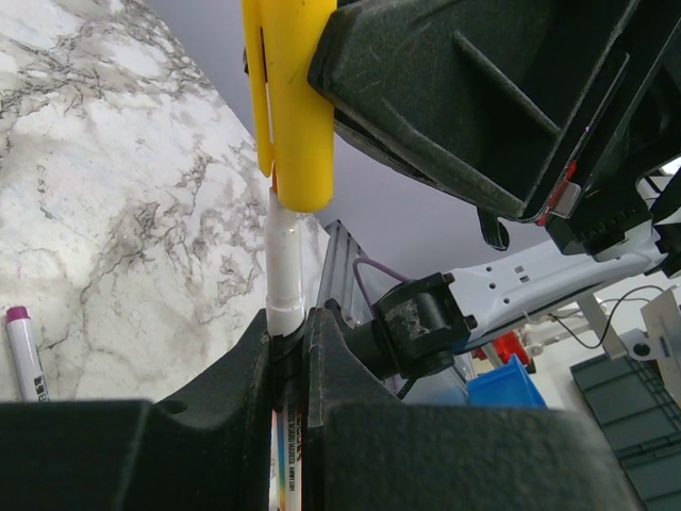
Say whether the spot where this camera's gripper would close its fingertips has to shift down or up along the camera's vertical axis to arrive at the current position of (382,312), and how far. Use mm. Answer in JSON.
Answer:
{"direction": "down", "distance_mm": 37}

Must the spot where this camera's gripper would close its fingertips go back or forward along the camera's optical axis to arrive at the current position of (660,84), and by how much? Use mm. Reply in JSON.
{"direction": "forward", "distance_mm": 44}

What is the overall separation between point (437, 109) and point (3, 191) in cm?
27.1

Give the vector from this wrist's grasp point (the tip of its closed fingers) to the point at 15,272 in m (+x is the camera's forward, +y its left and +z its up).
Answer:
(0.091, 0.162, 0.011)

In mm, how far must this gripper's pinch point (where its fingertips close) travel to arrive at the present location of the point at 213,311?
243

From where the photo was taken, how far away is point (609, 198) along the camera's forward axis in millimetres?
240

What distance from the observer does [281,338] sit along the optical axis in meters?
0.112

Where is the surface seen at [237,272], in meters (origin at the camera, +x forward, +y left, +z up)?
(0.436, 0.099, -0.016)

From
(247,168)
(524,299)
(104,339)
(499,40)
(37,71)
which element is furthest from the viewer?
(247,168)

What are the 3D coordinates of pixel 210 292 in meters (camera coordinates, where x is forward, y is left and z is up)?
(0.383, 0.110, -0.031)

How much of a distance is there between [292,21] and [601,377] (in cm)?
287.6

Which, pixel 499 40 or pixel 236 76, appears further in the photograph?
pixel 236 76

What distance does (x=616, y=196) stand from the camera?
0.239 m

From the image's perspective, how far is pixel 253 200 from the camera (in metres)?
0.548

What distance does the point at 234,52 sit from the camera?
63.0 cm

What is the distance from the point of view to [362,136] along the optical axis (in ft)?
0.345

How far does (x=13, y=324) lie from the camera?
0.217 metres

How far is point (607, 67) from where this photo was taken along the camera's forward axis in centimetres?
12.3

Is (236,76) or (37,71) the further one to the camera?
(236,76)

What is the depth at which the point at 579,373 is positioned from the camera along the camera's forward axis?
2582mm

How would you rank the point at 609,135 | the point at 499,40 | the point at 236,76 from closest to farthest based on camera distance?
1. the point at 499,40
2. the point at 609,135
3. the point at 236,76

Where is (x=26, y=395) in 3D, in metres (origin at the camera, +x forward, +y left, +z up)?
(0.209, 0.149, -0.067)

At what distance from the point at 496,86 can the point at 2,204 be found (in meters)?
0.272

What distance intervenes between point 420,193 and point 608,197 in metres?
0.488

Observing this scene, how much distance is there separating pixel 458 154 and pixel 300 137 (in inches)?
1.88

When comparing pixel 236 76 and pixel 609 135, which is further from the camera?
pixel 236 76

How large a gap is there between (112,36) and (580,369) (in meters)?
2.781
